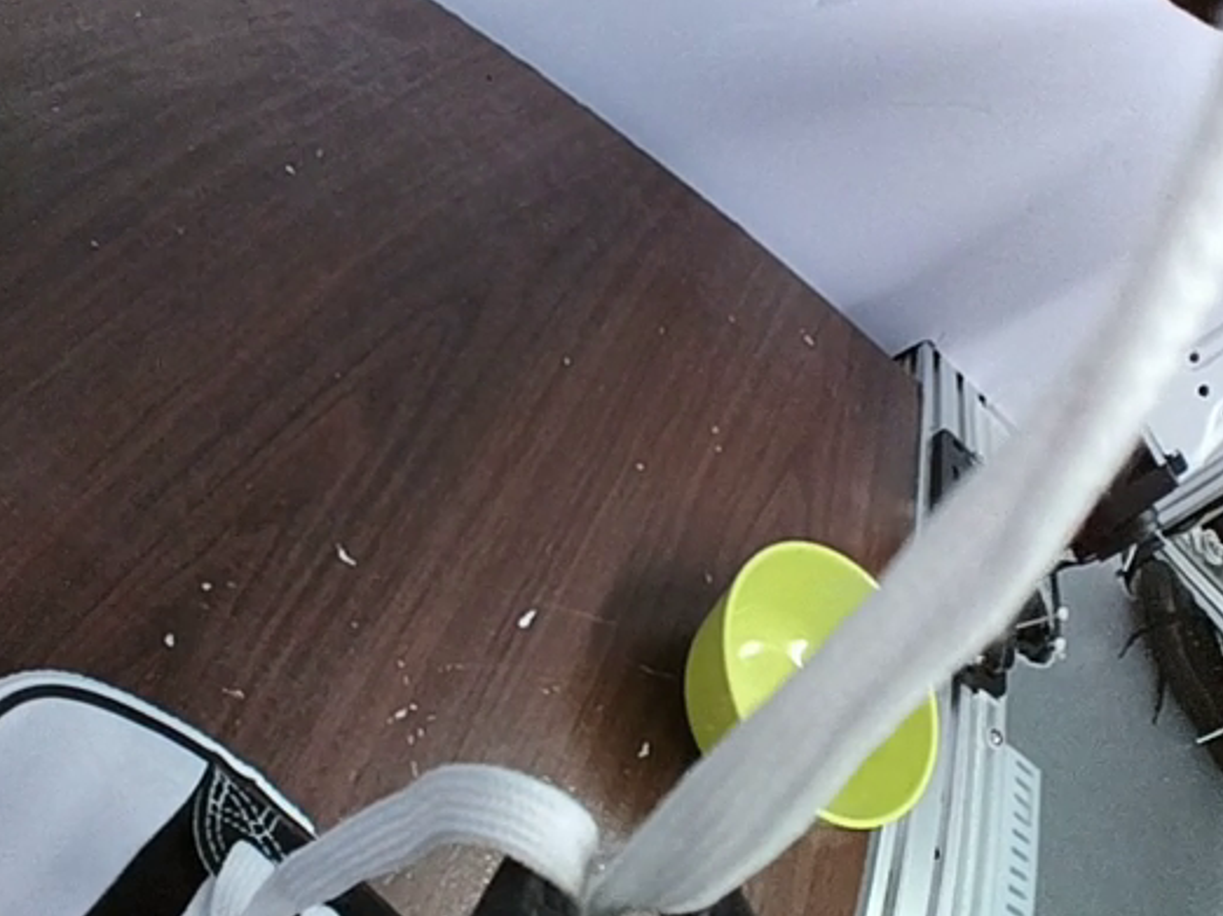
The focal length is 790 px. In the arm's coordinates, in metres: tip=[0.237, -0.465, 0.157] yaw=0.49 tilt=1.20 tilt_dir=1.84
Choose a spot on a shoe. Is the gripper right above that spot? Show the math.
Shoe: at (104, 839)
Spot straight below the gripper: (614, 860)
Gap right in the picture ≈ -0.070 m
Gap up in the picture ≈ 0.002 m
Picture right, in the arm's axes = (cos(yaw), sin(yaw)) = (cos(0.49), sin(0.49)) = (0.882, 0.471)
Picture up, in the arm's axes = (-sin(yaw), cos(yaw)) = (-0.471, 0.882)
Move = gap right × picture right + gap up × picture up = -0.070 × (0.882, 0.471) + 0.002 × (-0.471, 0.882) = (-0.063, -0.031) m
New position = tip + move = (0.237, -0.465) + (-0.063, -0.031) = (0.174, -0.496) m
Length of the move = √((-0.063)² + (-0.031)²) = 0.070 m
Lined up (within 0.02 m)? 0.070 ≥ 0.02, so no
